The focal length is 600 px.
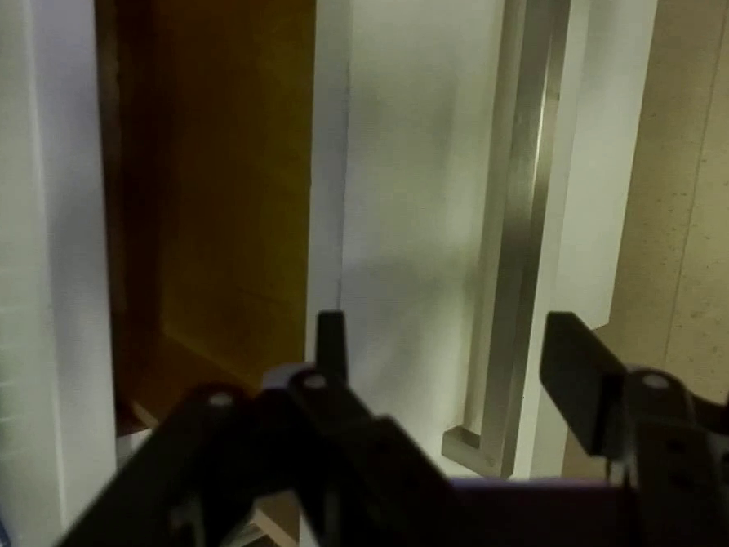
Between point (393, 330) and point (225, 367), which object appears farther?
point (225, 367)

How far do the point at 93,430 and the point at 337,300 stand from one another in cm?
26.3

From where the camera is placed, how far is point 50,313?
36.1 centimetres

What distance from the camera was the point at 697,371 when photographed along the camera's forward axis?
3.260ft

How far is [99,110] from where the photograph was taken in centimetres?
36.2

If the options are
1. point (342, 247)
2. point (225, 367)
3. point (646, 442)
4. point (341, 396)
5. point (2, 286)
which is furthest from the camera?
point (225, 367)

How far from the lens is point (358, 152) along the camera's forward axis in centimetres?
21.3

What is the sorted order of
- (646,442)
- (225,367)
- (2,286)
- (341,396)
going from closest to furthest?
(646,442), (341,396), (2,286), (225,367)

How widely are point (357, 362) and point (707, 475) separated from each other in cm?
15.1

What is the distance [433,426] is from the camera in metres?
0.274

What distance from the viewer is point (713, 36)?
90.9cm

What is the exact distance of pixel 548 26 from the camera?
0.235m

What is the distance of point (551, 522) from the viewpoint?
0.089 metres

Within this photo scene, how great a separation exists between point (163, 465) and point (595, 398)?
0.305 feet

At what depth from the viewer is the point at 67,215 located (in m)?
0.357

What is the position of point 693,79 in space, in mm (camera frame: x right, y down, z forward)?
(495, -293, 934)

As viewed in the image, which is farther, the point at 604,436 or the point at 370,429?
the point at 604,436

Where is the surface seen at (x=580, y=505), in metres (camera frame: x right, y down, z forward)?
(0.033, 0.035, 0.093)

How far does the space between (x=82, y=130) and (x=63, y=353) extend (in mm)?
140

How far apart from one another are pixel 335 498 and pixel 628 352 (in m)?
1.079

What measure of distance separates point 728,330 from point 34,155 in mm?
978

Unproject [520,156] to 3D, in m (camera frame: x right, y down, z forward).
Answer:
(0.063, -0.047, 0.247)

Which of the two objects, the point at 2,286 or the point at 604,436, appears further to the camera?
the point at 2,286
